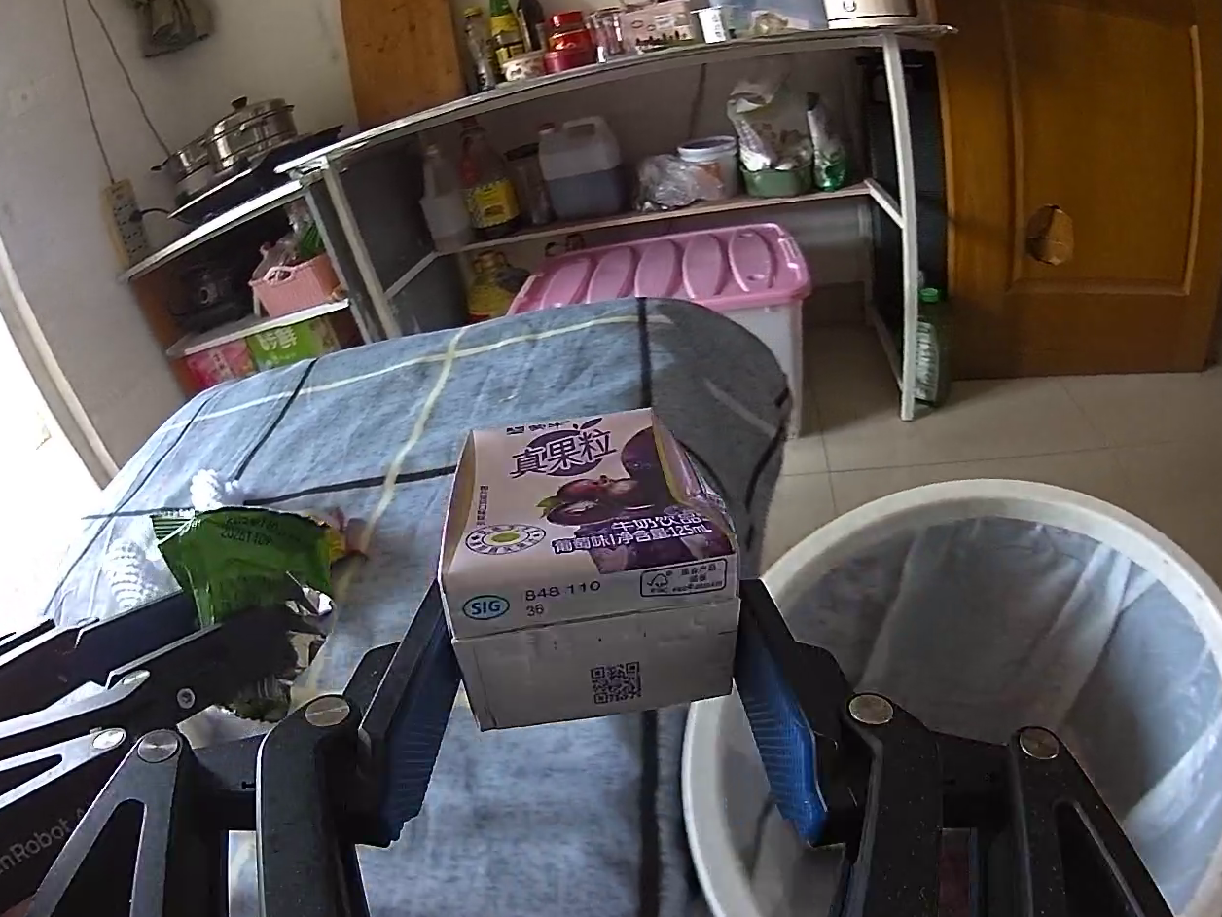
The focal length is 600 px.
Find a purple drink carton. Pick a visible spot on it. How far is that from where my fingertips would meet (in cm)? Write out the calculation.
Where the fingertips would meet: at (597, 611), depth ≈ 12.9 cm
Purple drink carton: at (588, 554), depth ≈ 9.6 cm
Ahead = object depth - fingertip depth = 9.6 - 12.9 = -3.3 cm
Right of the fingertips ≈ -0.2 cm
Down from the fingertips ≈ -1.9 cm
Distance = sqrt(ahead^2 + right^2 + down^2) = sqrt((-3.3)^2 + (-0.2)^2 + (-1.9)^2) = 3.8 cm
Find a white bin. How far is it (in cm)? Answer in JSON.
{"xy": [998, 606], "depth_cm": 24.3}
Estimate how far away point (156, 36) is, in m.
1.044
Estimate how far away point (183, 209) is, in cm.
103.0
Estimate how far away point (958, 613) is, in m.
0.255
